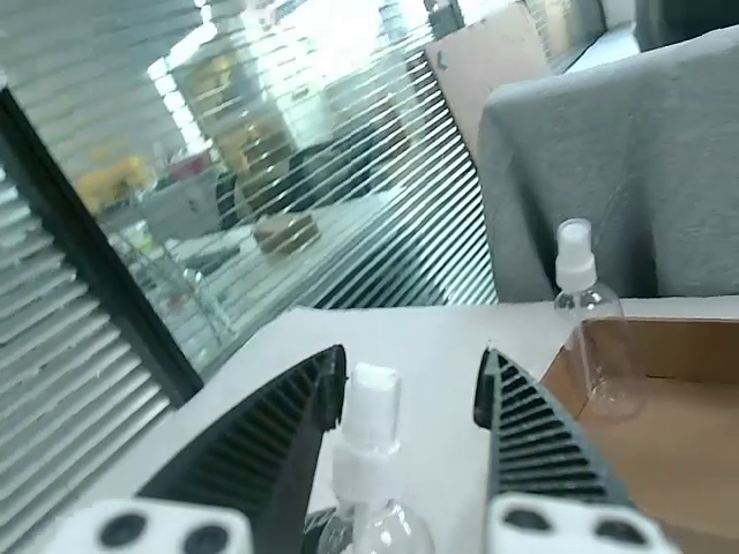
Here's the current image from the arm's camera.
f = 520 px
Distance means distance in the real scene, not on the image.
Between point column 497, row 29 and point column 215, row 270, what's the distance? 86.2 centimeters
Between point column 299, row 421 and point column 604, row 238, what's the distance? 47.6 centimeters
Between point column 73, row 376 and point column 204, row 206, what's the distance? 30.1 centimeters
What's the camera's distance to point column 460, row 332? 54.0 centimeters
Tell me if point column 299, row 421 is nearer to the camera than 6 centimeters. no
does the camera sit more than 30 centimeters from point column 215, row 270 yes
